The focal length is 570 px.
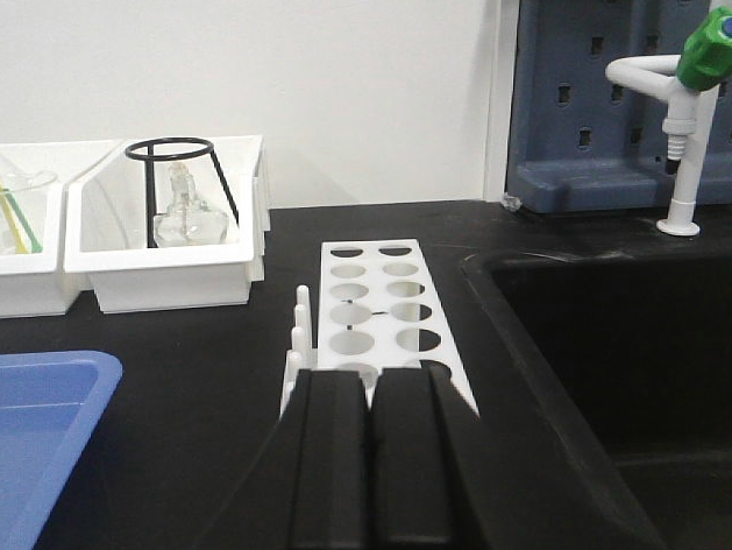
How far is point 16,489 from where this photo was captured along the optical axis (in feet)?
1.112

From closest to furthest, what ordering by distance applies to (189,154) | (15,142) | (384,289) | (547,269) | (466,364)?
(384,289) < (466,364) < (189,154) < (547,269) < (15,142)

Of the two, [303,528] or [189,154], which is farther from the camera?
[189,154]

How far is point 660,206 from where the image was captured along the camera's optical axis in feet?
2.312

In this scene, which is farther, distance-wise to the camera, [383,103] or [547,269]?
[383,103]

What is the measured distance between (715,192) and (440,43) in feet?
1.248

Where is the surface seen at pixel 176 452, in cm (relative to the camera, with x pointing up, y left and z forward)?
(-11.1, 11.8, 36.5)

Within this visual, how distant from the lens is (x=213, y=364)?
0.450 m

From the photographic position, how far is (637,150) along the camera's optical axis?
755mm

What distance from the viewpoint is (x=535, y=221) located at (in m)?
0.703

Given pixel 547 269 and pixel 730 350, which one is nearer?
pixel 547 269

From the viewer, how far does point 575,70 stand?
0.703 metres

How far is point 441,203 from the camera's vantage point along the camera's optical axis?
30.65 inches

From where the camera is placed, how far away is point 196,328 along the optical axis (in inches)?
19.61

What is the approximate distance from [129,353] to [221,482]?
0.173 m

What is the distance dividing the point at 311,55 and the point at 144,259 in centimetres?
35.5

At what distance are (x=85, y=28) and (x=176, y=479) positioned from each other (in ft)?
1.847

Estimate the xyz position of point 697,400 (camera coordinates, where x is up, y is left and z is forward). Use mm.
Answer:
(-148, -394, 688)

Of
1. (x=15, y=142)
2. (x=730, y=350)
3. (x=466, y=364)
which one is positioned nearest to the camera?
(x=466, y=364)

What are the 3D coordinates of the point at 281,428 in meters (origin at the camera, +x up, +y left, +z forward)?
(-0.025, 0.014, 0.093)

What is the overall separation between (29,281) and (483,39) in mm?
569

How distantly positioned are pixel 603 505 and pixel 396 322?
0.501 ft

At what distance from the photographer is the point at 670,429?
27.64 inches
